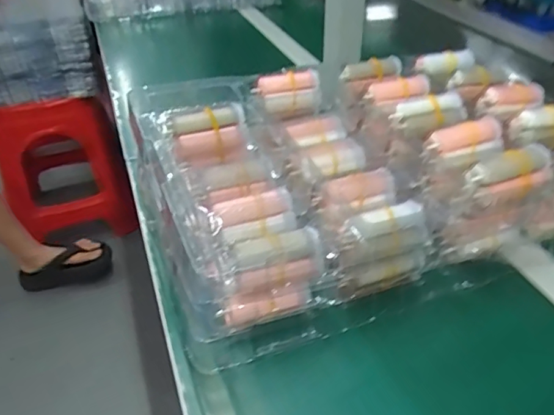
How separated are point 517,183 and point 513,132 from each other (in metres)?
0.106

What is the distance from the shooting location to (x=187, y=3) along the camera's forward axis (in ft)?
2.911

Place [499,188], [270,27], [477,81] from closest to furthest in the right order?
[499,188]
[477,81]
[270,27]

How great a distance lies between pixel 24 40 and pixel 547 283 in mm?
780

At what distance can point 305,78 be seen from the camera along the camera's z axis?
1.544 ft

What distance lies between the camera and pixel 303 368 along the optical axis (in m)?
0.378

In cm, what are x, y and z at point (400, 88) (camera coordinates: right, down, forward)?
(11.9, -11.5, 46.2)

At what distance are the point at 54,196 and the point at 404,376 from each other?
114.7cm

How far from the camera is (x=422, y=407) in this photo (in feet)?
1.358

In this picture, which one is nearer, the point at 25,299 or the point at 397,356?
the point at 397,356

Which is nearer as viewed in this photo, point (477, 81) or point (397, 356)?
point (397, 356)

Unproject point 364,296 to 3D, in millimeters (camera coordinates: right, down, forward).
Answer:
(66, 67, 366)

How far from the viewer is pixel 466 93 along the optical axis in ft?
1.592

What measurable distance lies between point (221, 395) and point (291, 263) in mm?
116

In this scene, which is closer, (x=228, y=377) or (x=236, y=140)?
(x=228, y=377)

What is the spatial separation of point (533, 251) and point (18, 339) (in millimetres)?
1114

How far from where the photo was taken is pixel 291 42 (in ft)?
3.896

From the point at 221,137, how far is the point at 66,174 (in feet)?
3.097

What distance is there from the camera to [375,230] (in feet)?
1.148

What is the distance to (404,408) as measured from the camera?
41.3 cm

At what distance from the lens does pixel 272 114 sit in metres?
0.475

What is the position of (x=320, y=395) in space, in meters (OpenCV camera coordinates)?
(0.035, 0.152, 0.393)

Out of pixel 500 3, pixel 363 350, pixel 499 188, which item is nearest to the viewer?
pixel 499 188
